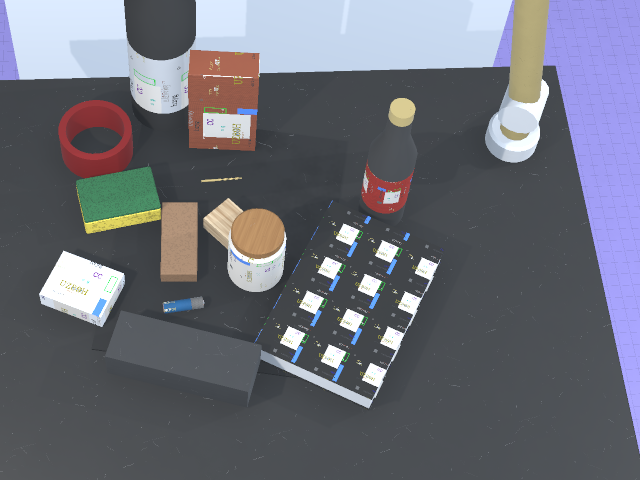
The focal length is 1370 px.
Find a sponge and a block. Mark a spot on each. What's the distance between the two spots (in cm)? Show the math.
Sponge: pixel (118, 199), depth ≈ 174.8 cm
Block: pixel (183, 358), depth ≈ 162.9 cm
Offset across the image ≈ 21.5 cm
Depth offset = 174.8 − 162.9 = 11.9 cm
Total distance = √(offset across the image² + depth offset²) = √(21.5² + 11.9²) = 24.6 cm
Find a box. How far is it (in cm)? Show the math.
Position in the image: (223, 99)
Edges: (188, 98), (257, 102)
Size in pixels = √((257 − 188)² + (102 − 98)²) = 69 px
True size ≈ 8.8 cm
Depth = focal length × true size ÷ size in pixels = 1370 × 8.8 ÷ 69 = 174.7 cm
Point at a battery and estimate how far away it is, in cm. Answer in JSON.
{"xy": [183, 305], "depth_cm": 170.2}
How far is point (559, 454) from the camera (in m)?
1.656
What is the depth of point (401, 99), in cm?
162.0
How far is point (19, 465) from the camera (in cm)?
159.9
